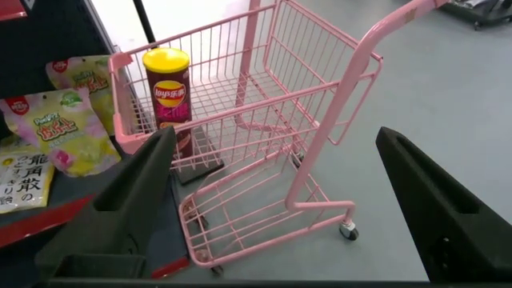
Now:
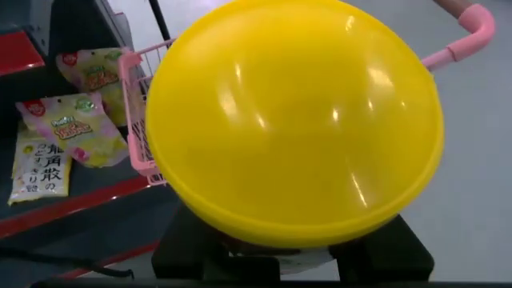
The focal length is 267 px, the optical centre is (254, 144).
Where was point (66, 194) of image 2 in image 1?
[44, 205]
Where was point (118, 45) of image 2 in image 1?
[109, 53]
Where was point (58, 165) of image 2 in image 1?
[38, 175]
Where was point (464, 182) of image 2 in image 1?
[470, 190]
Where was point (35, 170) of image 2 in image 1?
[12, 181]
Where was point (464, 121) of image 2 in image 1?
[456, 133]
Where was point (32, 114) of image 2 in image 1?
[14, 113]
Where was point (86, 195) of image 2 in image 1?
[66, 205]
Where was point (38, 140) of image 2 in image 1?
[19, 153]
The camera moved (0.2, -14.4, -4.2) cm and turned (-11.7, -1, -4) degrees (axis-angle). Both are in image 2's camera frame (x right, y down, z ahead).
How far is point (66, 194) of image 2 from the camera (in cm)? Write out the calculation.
In image 1: (44, 205)
Lens distortion: small
Corrected for the turn = (44, 205) rotated by (11.7, 1, 4) degrees = (54, 135)
Shift in y = 135 - 194 = -59 px
Pixels from centre = 135 - 144 = -9 px
Depth = (focal length * move down - pixels from centre * move ahead) / shift = (267 * (-14.4) - (-9) * (-4.2)) / (-59) = (-3844.8 - 37.8) / (-59) = -3882.6 / (-59) = 65.8 cm
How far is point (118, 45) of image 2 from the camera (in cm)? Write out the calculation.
In image 1: (109, 53)
Lens distortion: small
Corrected for the turn = (109, 53) rotated by (11.7, 1, 4) degrees = (110, -23)
Shift in y = -23 - 45 = -68 px
Pixels from centre = -23 - 144 = -167 px
Depth = (focal length * move down - pixels from centre * move ahead) / shift = (267 * (-14.4) - (-167) * (-4.2)) / (-68) = (-3844.8 - 701.4) / (-68) = -4546.2 / (-68) = 66.9 cm
